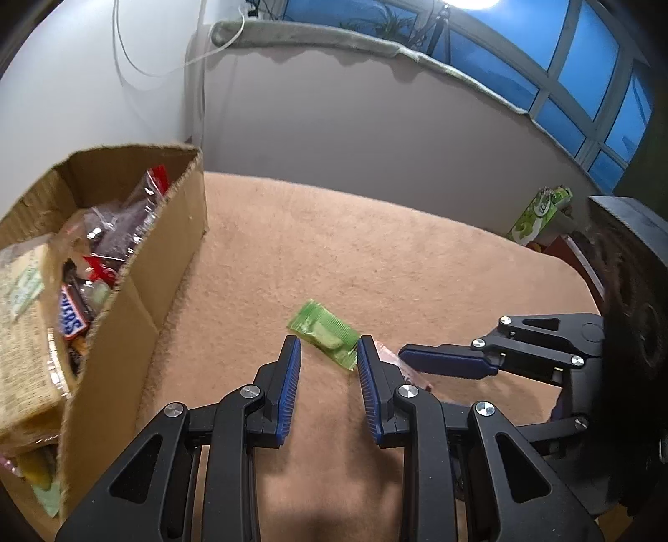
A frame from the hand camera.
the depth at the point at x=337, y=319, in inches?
That's 5.9 in.
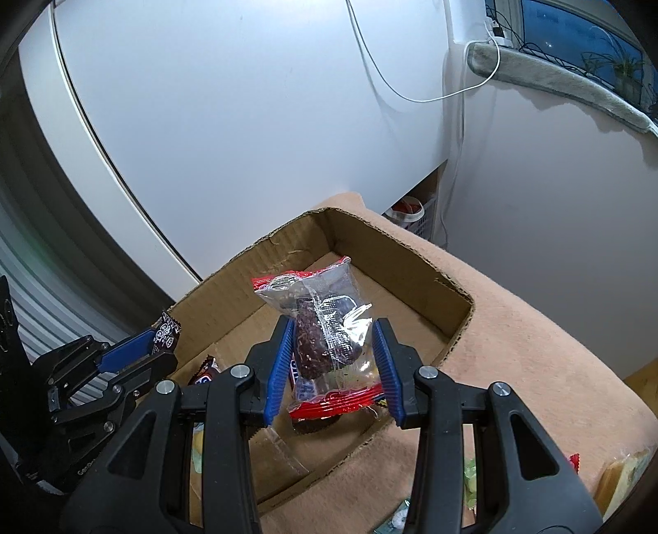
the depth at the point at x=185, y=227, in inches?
That's 9.4 in.
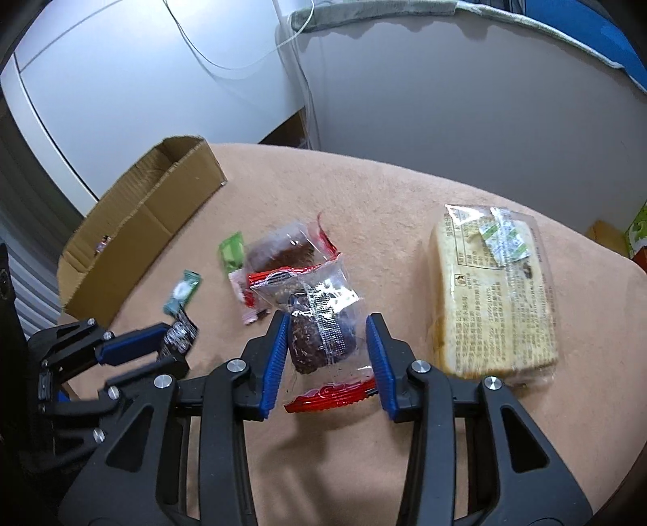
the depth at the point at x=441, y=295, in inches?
That's 5.1 in.
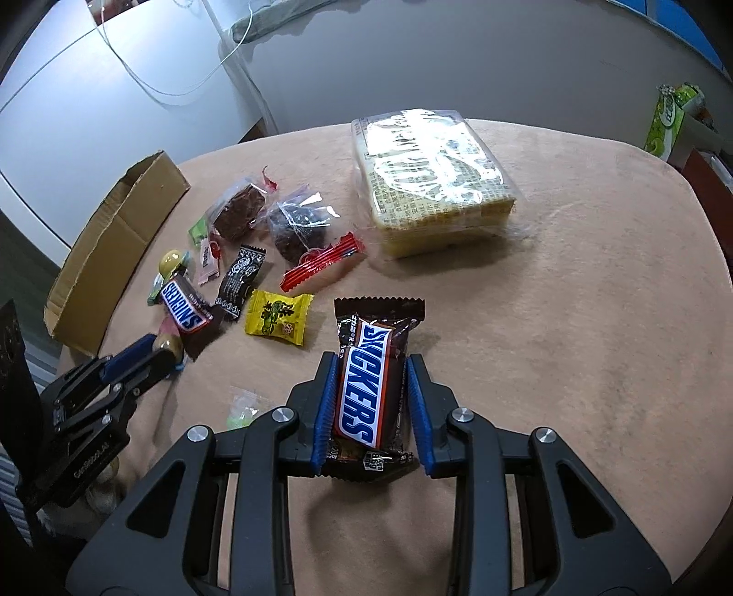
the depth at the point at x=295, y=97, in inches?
That's 24.6 in.
